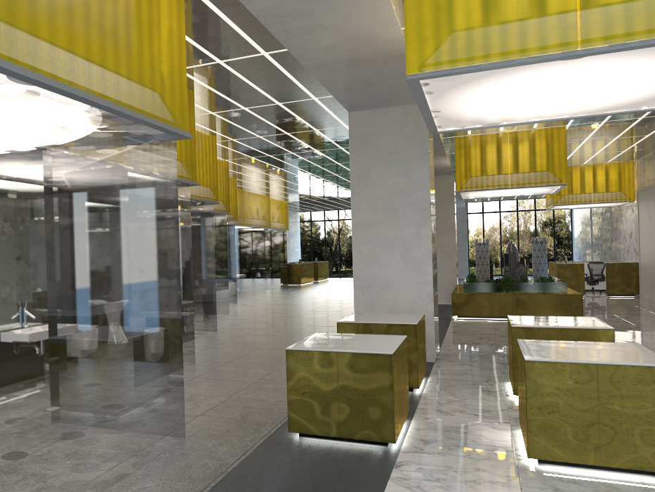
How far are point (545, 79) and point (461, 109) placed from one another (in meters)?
1.38

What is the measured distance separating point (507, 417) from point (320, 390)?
2.96m

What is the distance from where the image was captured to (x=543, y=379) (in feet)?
22.8

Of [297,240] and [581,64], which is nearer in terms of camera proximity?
[581,64]

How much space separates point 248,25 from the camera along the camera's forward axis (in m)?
9.38

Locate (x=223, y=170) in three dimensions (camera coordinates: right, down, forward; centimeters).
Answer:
(-388, -287, 2247)

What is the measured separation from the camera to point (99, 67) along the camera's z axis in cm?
562

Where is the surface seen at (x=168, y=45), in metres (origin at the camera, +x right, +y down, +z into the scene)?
(-1.90, -2.45, 7.11)

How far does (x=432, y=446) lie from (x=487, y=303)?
45.8 ft

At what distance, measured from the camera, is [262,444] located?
7.35 m

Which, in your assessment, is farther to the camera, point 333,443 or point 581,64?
point 333,443

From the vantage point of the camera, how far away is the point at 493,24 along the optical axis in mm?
6495

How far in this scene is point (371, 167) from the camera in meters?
13.5

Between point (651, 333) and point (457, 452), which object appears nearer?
point (457, 452)

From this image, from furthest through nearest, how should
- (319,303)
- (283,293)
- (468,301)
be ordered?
(283,293) > (319,303) > (468,301)

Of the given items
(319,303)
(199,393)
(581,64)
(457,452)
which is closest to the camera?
(581,64)

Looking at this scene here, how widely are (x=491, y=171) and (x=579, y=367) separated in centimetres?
1442

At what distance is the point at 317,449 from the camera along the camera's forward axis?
7.26m

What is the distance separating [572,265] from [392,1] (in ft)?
81.5

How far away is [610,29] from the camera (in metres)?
6.28

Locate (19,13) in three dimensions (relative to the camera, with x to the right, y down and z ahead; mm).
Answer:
(-2468, -1908, 4502)

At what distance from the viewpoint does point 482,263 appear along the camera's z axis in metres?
23.2

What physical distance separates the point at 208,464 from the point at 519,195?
19147 mm
